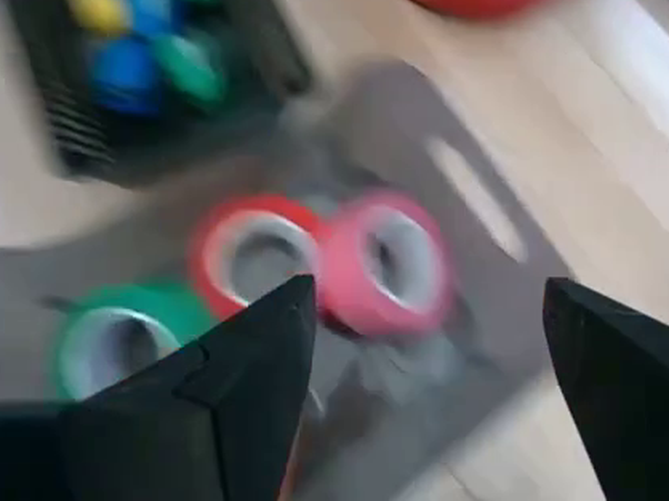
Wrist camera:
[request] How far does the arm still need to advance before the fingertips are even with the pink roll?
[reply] Approx. 107 millimeters
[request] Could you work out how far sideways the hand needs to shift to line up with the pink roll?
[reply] Left by 11 millimeters
